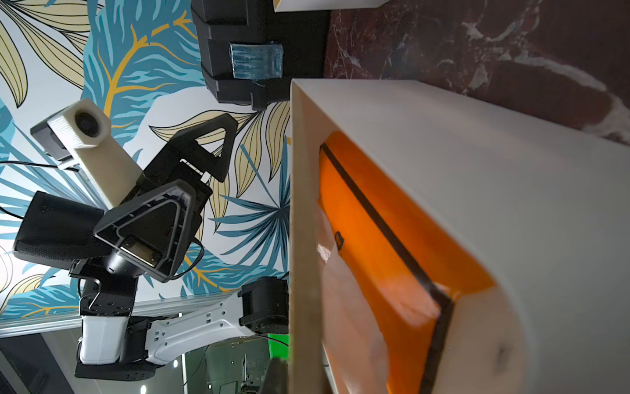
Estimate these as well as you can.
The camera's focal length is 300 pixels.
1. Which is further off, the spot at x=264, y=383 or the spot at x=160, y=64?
The spot at x=160, y=64
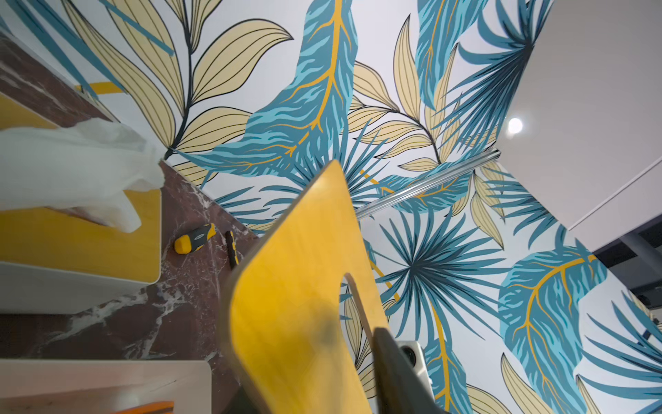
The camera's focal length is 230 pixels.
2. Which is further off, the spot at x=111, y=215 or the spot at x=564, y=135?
The spot at x=564, y=135
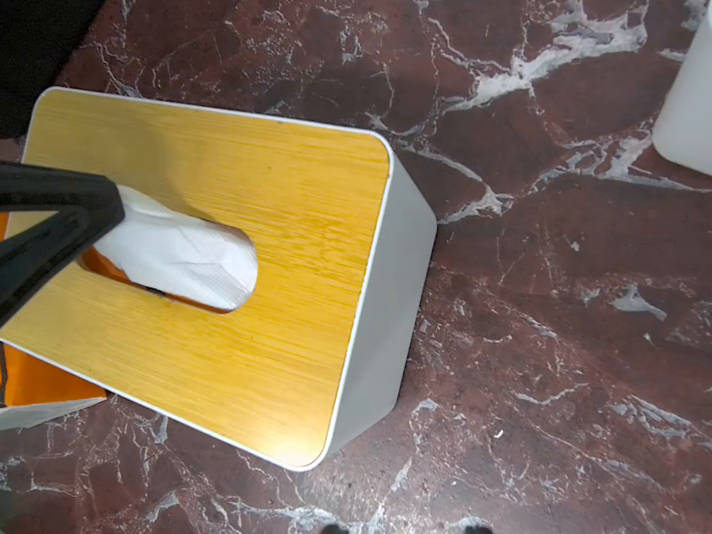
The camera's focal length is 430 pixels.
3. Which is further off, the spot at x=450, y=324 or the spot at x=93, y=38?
The spot at x=93, y=38
